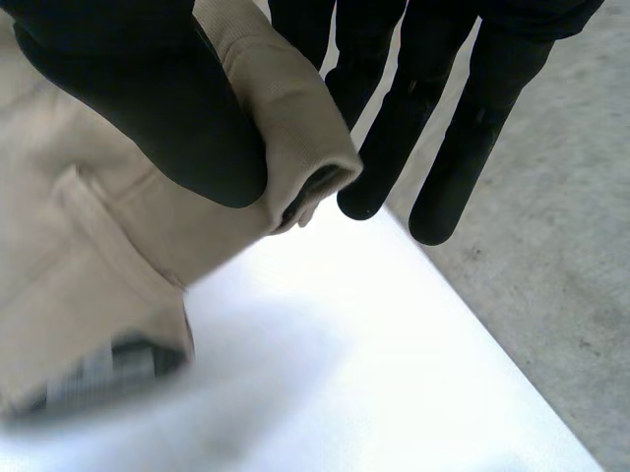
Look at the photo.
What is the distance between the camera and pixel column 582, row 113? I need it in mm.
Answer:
534
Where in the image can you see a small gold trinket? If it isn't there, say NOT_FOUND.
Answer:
NOT_FOUND
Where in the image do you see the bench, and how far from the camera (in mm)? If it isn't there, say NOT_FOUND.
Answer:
column 374, row 373, 535 mm
